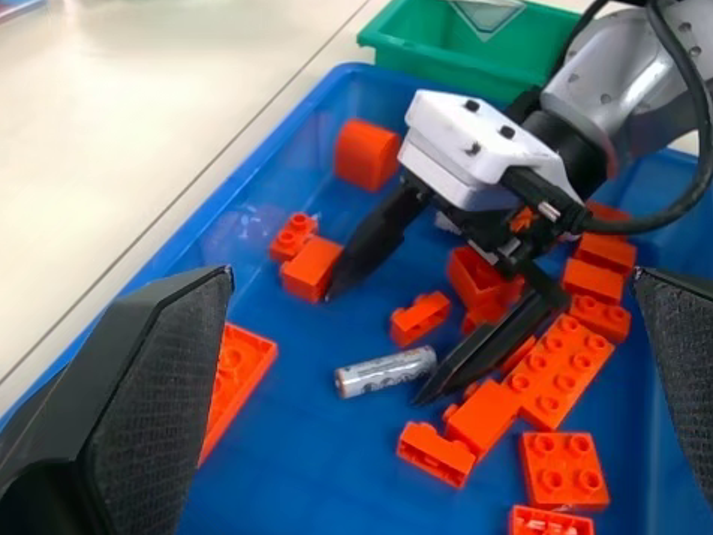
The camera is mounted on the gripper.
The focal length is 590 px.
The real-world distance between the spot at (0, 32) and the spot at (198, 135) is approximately 9.4 inches.
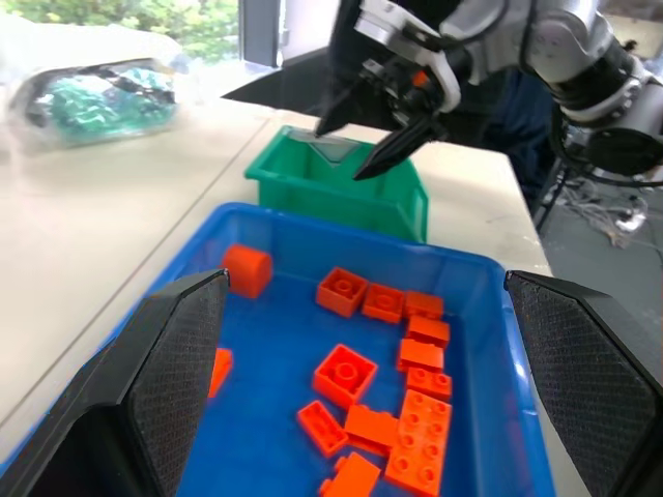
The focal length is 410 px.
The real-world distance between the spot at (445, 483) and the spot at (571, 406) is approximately 7.4 inches.
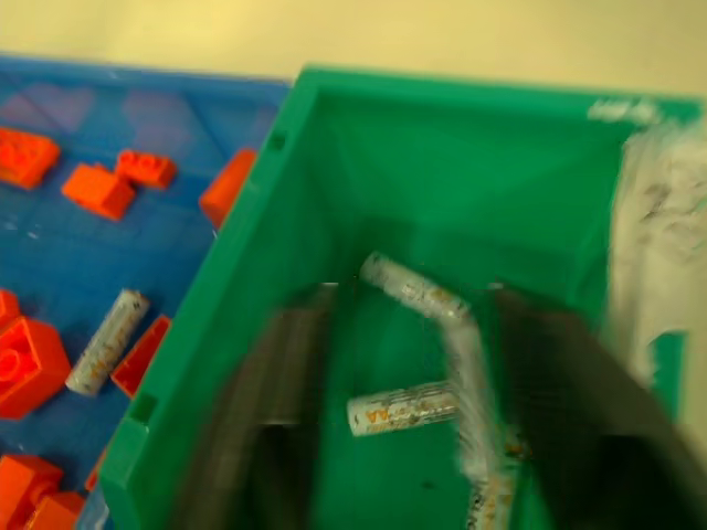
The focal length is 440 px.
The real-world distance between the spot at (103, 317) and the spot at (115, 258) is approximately 1.4 inches.
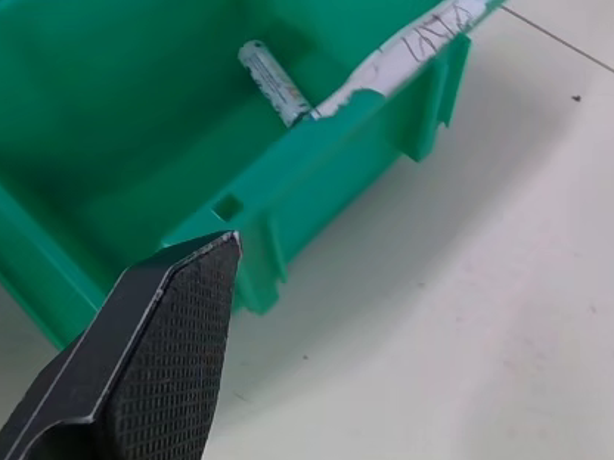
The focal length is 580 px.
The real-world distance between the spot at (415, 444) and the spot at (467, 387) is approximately 1.1 inches.
